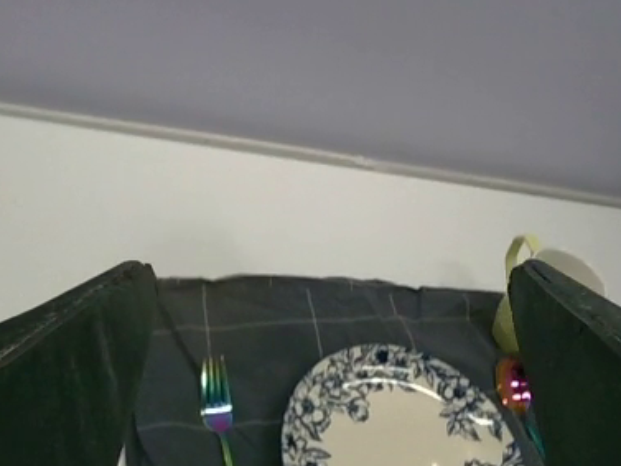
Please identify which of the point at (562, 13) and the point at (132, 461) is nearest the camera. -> The point at (132, 461).
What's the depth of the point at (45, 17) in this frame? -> 67.4 cm.
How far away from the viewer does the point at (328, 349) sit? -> 58.7 cm.
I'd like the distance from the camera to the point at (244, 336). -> 57.3 cm.
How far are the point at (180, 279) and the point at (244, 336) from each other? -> 8.2 cm.
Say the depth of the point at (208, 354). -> 55.5 cm.
